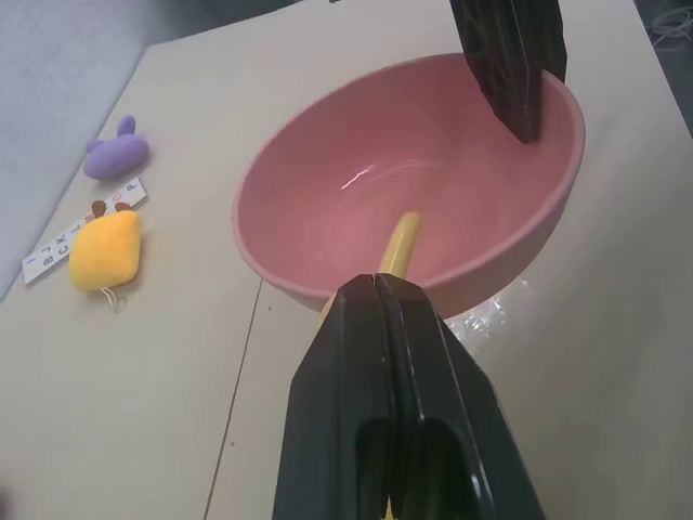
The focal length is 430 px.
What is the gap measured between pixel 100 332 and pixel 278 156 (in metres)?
0.317

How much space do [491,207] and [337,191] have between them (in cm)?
7.9

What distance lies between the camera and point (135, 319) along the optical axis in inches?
16.05

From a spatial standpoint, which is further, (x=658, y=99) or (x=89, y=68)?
(x=89, y=68)

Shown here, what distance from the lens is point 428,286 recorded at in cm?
11.8

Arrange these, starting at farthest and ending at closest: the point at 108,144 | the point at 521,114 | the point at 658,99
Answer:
1. the point at 108,144
2. the point at 658,99
3. the point at 521,114

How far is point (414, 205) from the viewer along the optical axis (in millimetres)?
207

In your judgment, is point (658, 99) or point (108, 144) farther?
point (108, 144)

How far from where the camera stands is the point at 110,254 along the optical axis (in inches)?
16.68

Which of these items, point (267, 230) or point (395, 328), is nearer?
point (395, 328)

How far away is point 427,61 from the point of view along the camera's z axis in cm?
19.3

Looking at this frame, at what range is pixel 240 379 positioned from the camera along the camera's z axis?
0.328m

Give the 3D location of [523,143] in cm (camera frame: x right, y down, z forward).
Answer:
(6.9, -4.6, 16.7)

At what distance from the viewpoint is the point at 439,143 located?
21.1cm

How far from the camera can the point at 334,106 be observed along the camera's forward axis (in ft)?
0.711

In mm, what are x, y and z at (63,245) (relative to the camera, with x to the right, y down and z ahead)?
(-356, -20, 531)

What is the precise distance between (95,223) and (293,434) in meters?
0.462

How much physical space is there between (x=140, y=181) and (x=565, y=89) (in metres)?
0.530

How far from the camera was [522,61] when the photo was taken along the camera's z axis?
0.488ft

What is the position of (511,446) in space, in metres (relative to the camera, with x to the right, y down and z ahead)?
(0.022, 0.025, 0.057)

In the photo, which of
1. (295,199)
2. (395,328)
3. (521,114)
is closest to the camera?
(395,328)

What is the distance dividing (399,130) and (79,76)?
668mm
